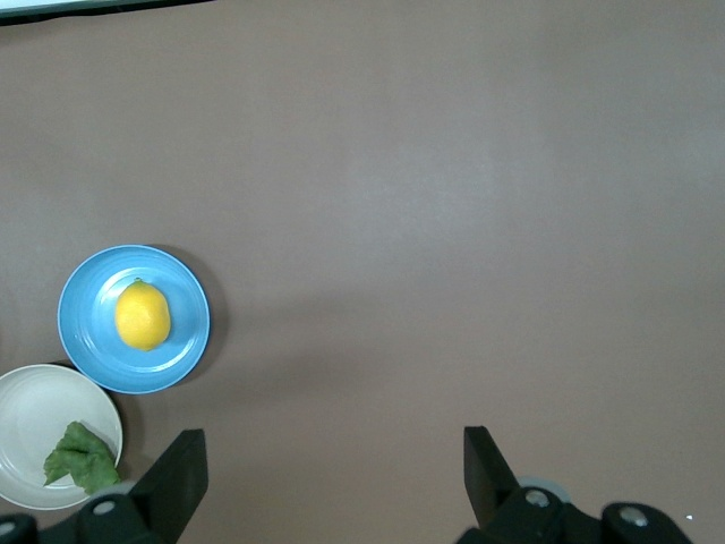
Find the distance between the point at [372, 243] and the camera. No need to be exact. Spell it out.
Twenty-three inches
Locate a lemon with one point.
[143, 316]
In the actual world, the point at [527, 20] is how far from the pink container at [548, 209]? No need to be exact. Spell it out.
Not found
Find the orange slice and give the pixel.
Orange slice not visible
